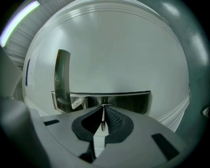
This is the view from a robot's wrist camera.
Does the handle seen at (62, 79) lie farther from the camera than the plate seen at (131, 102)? No.
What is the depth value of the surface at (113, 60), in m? Close to 0.124 m.
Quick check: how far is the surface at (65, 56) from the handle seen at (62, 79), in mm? I'd say 40 mm.
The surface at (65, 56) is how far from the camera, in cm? Maybe 6.8 cm.
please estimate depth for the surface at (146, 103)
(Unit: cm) About 11.5 cm.
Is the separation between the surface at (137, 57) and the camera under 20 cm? Yes.
